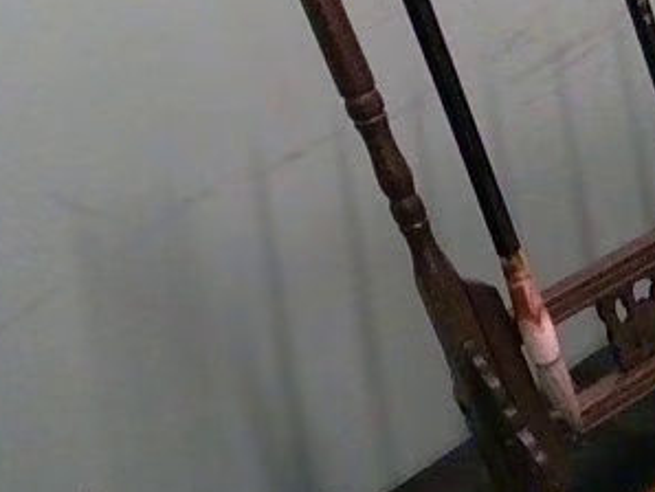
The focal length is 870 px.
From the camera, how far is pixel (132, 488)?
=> 39.6 cm
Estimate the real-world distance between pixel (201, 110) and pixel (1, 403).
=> 14.9 cm
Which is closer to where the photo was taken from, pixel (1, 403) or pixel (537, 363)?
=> Pixel (537, 363)
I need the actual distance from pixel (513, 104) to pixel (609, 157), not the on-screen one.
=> 5.7 cm
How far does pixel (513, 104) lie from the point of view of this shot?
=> 41.5 cm
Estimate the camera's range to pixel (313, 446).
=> 41.0 cm
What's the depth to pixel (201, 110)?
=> 37.4 cm
